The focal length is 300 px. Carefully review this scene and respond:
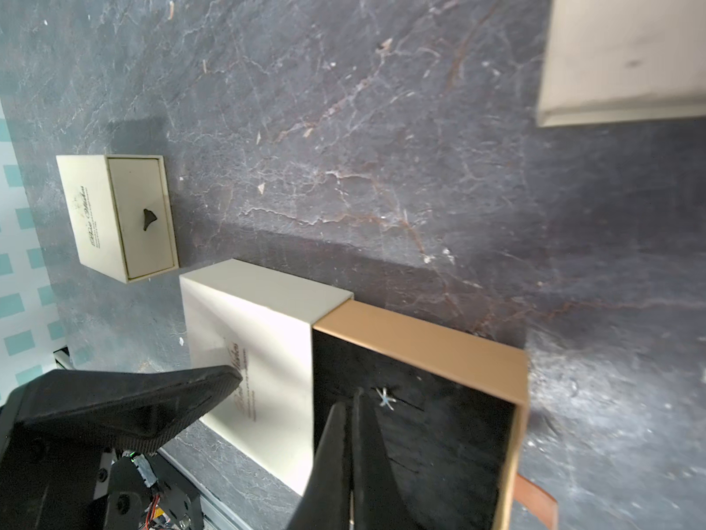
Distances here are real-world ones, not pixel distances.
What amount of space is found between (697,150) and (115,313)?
42.9cm

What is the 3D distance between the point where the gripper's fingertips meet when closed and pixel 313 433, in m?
0.071

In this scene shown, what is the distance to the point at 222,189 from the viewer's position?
0.595 feet

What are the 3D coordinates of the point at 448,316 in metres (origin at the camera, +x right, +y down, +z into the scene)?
(0.040, 0.020, 0.127)

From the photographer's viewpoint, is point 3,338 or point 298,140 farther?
point 3,338

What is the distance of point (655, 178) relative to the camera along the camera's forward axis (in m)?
0.086

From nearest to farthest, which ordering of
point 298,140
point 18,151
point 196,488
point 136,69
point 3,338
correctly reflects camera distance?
point 298,140 → point 136,69 → point 196,488 → point 18,151 → point 3,338

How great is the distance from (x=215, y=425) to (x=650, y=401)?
20.1cm

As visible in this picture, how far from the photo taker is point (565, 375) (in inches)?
4.34

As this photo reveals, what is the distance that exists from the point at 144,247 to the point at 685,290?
26.8cm

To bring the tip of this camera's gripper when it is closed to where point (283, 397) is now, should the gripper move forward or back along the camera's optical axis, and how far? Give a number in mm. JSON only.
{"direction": "forward", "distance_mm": 45}

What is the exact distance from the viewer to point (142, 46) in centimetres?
18.8

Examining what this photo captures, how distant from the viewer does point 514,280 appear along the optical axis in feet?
0.364

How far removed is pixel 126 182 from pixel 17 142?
0.333m

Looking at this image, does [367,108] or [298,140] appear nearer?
[367,108]

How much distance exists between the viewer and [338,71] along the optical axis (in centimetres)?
12.6

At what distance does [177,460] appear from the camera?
1.055 ft

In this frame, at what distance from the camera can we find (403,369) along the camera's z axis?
0.121m

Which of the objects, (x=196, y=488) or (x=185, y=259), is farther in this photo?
(x=196, y=488)

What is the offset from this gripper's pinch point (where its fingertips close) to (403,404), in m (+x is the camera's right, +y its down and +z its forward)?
(0.022, 0.006, 0.029)

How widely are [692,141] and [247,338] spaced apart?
16.8 cm

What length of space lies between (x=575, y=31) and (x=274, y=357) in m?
0.140

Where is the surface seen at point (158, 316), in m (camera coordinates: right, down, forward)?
(-0.175, 0.043, 0.266)

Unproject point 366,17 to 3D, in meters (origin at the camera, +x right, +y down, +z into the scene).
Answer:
(0.005, -0.091, 0.115)

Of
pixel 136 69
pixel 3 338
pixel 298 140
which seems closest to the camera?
pixel 298 140

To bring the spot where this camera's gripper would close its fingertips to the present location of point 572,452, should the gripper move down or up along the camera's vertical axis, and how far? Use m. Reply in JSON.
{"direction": "down", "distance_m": 0.018}

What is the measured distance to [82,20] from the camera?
0.219m
